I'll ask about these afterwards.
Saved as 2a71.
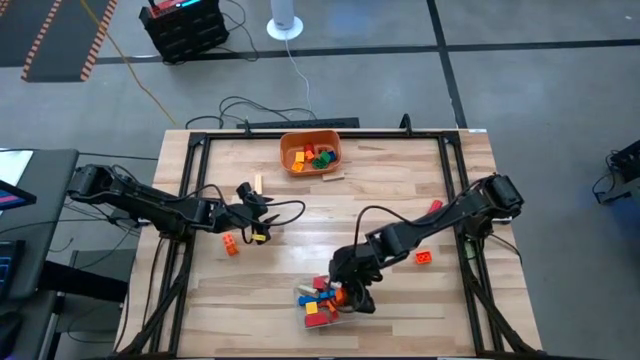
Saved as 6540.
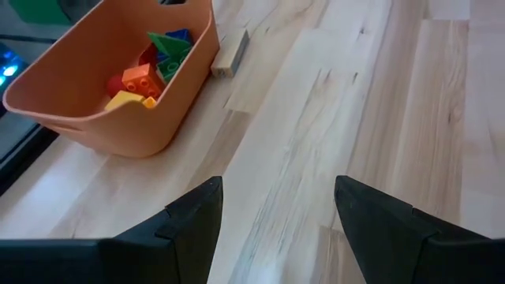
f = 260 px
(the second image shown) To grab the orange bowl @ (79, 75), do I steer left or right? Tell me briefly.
From what I can see, left.
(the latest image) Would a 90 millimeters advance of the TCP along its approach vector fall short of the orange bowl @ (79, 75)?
Yep.
